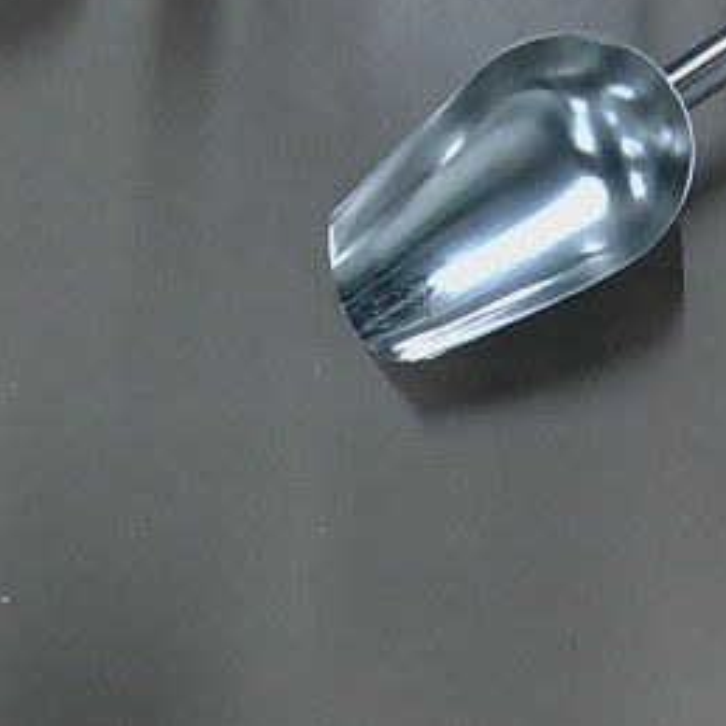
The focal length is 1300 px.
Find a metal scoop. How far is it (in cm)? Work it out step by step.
Pixel: (553, 166)
Edge pixels: (528, 44), (677, 211)
Span in the image = sqrt((677 - 528)**2 + (211 - 44)**2) = 224 px
Real span ~ 8.7 cm
Distance = focal length * real span / span in the image = 1300 * 8.7 / 224 = 50.5 cm
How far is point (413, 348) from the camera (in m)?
0.488
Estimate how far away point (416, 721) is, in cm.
47.4
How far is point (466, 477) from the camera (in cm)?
49.5
